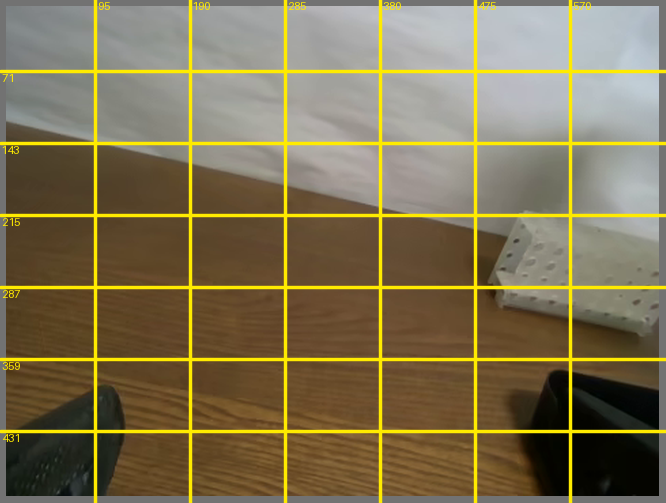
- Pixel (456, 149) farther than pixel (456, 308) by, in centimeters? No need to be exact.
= 13
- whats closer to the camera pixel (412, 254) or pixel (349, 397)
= pixel (349, 397)
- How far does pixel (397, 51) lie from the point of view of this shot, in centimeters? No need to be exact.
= 54
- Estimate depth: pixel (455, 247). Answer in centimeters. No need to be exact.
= 59
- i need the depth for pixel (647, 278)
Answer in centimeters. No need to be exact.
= 46
